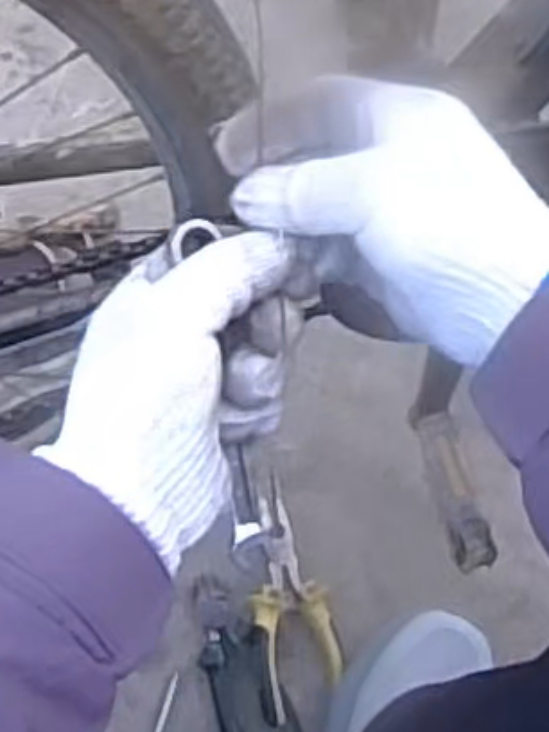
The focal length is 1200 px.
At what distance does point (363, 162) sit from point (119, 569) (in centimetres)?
18.2

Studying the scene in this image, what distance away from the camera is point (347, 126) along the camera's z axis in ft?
1.643

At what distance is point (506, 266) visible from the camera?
0.446m

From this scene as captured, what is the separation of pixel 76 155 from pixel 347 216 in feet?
0.959

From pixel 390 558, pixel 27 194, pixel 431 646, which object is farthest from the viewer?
pixel 27 194

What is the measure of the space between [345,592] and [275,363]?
1.695 ft

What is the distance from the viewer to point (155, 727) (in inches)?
35.53

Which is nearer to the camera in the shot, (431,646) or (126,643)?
(126,643)

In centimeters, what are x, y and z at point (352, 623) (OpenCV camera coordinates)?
(6.3, 20.7, 95.6)

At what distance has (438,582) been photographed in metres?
0.929

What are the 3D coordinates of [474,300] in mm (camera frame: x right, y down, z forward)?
(74, -24, 451)

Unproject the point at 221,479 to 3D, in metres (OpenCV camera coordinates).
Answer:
(-0.021, 0.046, 0.479)

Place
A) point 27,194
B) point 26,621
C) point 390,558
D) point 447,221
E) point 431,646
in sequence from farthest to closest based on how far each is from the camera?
point 27,194 > point 390,558 > point 431,646 > point 447,221 > point 26,621

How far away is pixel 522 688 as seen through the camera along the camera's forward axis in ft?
1.941

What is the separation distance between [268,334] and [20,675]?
16.4cm

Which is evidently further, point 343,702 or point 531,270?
point 343,702

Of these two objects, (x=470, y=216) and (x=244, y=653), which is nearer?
(x=470, y=216)

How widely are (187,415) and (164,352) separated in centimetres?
2.7

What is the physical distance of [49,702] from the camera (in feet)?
1.360

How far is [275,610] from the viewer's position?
2.978ft

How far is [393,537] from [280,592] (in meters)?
0.106

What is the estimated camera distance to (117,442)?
44.8cm

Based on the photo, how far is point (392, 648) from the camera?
880 millimetres
